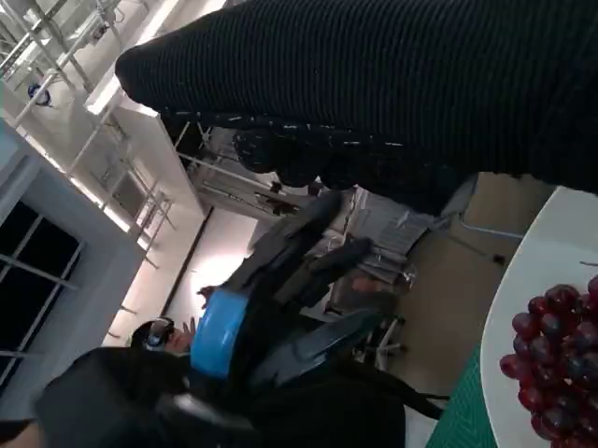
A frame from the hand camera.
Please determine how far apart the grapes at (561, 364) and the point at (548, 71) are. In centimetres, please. ~20 cm
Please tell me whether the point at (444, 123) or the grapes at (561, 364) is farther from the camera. the grapes at (561, 364)
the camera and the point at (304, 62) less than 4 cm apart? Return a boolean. false
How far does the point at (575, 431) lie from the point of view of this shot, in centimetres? ~19 cm
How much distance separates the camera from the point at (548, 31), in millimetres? ~61 mm
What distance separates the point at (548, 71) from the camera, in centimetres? ~6 cm
